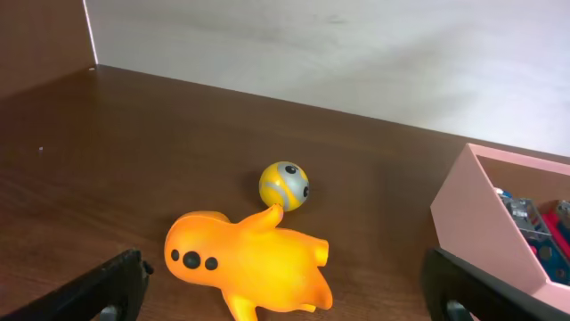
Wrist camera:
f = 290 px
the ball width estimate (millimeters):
54
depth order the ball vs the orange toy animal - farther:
ball
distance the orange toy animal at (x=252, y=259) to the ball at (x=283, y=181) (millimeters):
108
